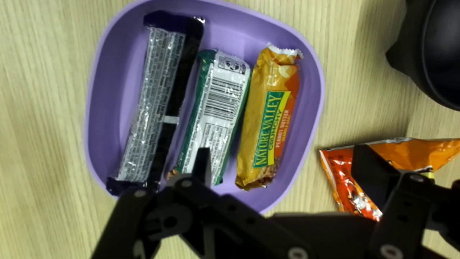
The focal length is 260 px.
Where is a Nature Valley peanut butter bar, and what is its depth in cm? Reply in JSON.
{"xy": [275, 83], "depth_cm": 20.0}
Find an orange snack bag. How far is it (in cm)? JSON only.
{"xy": [419, 155], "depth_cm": 22.8}
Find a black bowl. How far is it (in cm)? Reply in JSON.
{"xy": [424, 53], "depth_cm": 18.5}
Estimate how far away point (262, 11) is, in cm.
22.2
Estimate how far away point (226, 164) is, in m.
0.26
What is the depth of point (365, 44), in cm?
24.1
